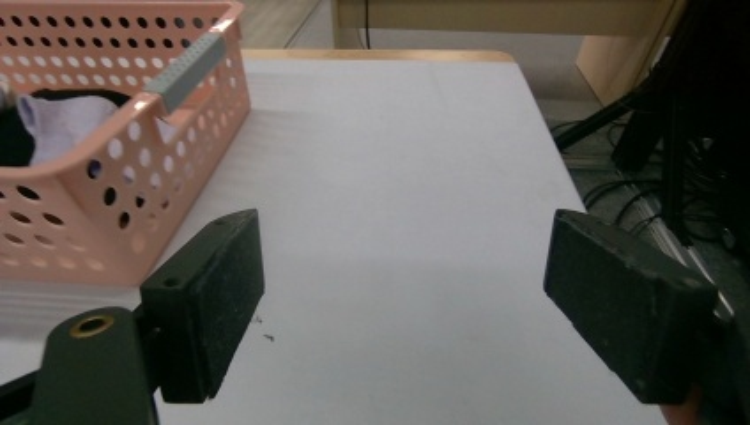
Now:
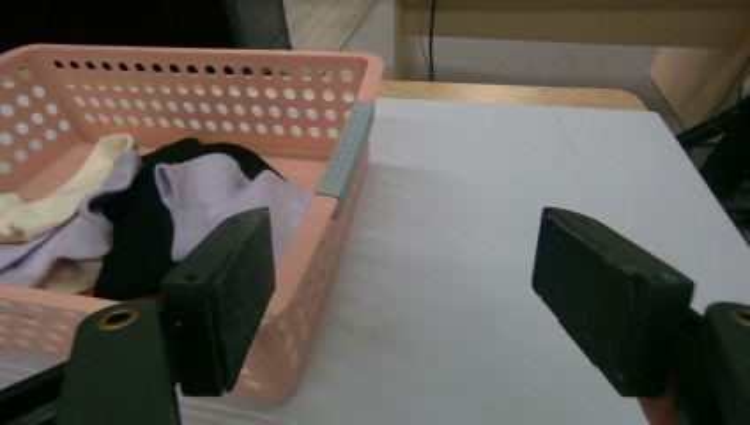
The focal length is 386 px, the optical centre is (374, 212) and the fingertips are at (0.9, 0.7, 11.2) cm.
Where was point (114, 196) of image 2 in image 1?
out of view
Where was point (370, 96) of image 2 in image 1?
[222, 29]
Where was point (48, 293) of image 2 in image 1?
out of view
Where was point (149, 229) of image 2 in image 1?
[10, 152]
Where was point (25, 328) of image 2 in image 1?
out of view
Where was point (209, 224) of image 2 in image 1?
[73, 147]
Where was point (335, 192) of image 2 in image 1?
[158, 90]
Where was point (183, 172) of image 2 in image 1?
[51, 107]
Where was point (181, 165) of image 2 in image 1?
[50, 102]
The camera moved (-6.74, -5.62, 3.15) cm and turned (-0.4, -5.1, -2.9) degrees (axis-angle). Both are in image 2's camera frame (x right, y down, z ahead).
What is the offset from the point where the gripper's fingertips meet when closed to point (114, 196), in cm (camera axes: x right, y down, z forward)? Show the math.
Same point in image 1: out of view, so can't triangulate
Depth ≈ 23.0 cm
Right of the camera = (x - centre x) × depth / focal length = (114 - 374) × 23.0 / 386 = -15.5 cm
Down from the camera = (y - centre y) × depth / focal length = (196 - 212) × 23.0 / 386 = -1.0 cm
Offset = (right, down, depth) - fingertips = (-15.5, -1.0, 23.0) - (0.9, 0.7, 11.2) = (-16.4, -1.7, 11.8) cm
If I closed now, would that point be between the fingertips? no
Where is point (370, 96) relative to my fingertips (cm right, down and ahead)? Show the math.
Same point in image 1: (222, 29)
Lens distortion: small
With the camera's turn undone = (222, 29) rotated by (0.4, 5.1, 2.9) degrees = (269, 25)
Shift in x = 269 - 370 = -101 px
Pixels from centre = 269 - 374 = -105 px
Depth = (focal length × move right - pixels from centre × move ahead) / shift = (386 × (-6.74) - (-105) × 3.15) / (-101) = (-2601.64 - (-330.75)) / (-101) = -2270.89 / (-101) = 22.5 cm
Right of the camera = (x - centre x) × depth / focal length = (370 - 374) × 22.5 / 386 = -0.2 cm
Down from the camera = (y - centre y) × depth / focal length = (96 - 212) × 22.5 / 386 = -6.8 cm
Offset = (right, down, depth) - fingertips = (-0.2, -6.8, 22.5) - (0.9, 0.7, 11.2) = (-1.1, -7.5, 11.3) cm
If I closed now, would that point be between the fingertips? no
